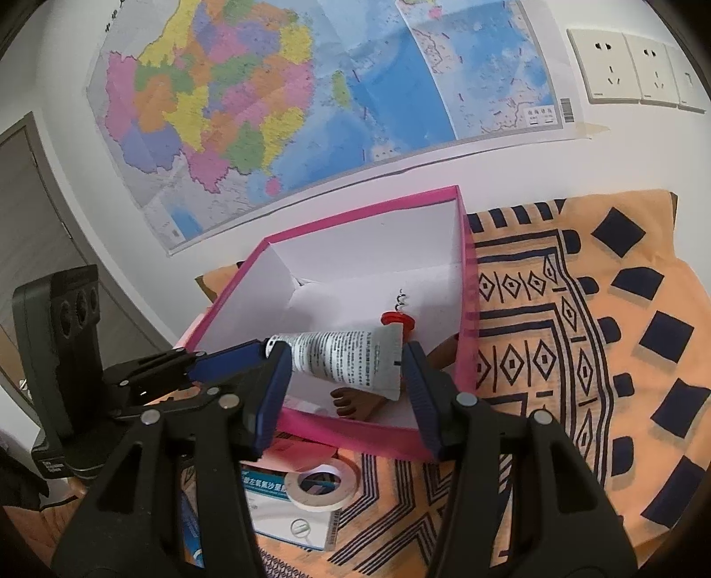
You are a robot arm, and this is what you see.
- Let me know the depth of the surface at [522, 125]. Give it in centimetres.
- 21.4 centimetres.
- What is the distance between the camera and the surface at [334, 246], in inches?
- 14.6 inches.
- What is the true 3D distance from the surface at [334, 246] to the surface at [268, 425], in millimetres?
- 310 millimetres.
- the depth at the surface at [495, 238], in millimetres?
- 282 millimetres.
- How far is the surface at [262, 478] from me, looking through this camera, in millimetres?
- 200 millimetres.
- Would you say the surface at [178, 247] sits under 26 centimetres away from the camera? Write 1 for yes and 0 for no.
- 0
